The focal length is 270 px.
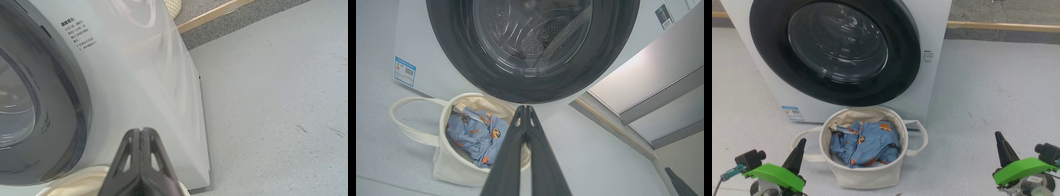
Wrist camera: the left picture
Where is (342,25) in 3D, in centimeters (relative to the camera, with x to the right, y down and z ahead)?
(48.7, -21.3, 83.8)

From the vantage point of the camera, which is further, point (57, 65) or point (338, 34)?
point (338, 34)

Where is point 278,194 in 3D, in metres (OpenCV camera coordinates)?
(0.205, 0.192, 0.561)

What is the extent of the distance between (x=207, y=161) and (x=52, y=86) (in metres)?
0.41

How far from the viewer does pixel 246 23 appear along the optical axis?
105.0 cm

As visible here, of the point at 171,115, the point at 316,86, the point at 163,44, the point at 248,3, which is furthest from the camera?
the point at 248,3

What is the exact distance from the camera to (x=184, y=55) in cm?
77.2

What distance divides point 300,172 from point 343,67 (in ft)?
1.05

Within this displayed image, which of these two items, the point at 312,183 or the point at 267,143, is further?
the point at 267,143

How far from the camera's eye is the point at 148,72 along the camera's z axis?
1.516ft

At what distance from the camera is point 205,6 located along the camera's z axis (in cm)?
106.3

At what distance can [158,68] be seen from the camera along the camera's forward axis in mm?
523

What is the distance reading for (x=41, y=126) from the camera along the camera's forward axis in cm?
45.0

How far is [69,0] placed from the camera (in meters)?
0.33

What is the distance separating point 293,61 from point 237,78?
162 mm

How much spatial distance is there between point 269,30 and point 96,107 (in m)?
0.74

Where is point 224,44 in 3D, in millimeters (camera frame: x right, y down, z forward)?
(184, -199, 1036)

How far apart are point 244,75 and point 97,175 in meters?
0.54

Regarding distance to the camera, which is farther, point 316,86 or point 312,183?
point 316,86

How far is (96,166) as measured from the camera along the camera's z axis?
0.54m

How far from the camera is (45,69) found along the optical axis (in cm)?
35.3

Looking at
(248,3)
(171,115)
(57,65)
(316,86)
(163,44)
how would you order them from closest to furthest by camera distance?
(57,65)
(171,115)
(163,44)
(316,86)
(248,3)

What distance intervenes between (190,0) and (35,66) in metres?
0.92
